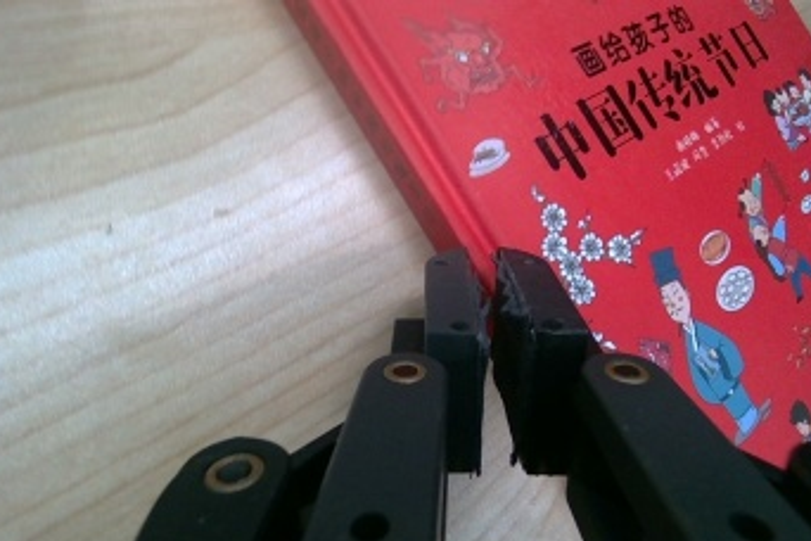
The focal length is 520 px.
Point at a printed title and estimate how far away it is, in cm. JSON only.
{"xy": [631, 105], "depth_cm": 13.8}
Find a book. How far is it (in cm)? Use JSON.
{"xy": [617, 136], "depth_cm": 13.2}
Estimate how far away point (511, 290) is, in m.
0.087
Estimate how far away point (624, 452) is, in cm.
5.8
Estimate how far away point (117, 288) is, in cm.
8.9
